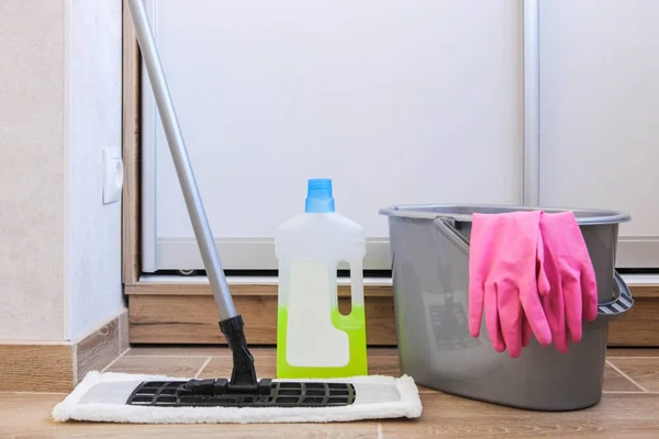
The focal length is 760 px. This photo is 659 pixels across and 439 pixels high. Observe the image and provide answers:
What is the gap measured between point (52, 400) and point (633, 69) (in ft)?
3.59

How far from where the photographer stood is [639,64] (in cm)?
134

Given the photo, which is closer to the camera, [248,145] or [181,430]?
[181,430]

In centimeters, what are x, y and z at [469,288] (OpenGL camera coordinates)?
(18, -9, -97)

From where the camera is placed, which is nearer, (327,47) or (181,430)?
(181,430)

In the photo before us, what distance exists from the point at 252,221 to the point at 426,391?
1.52 feet

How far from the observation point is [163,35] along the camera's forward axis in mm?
1360

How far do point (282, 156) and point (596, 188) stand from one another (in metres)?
0.56

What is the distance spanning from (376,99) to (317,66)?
0.39 feet

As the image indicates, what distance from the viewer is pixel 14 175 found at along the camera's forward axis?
1066 millimetres

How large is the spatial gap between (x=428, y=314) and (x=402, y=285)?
7 cm

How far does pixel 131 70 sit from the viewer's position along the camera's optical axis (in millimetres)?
1324

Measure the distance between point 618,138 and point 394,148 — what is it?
40 centimetres

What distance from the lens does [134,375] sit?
3.58 ft

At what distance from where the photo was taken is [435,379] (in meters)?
1.10

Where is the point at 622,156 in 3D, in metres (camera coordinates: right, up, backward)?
(0.52, 0.11, -1.35)

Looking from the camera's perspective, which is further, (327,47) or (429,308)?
(327,47)

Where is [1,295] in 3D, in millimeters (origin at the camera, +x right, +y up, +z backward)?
(-464, -108, -1074)

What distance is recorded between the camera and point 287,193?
1369 millimetres

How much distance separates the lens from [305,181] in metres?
1.36

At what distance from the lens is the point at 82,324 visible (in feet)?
3.72
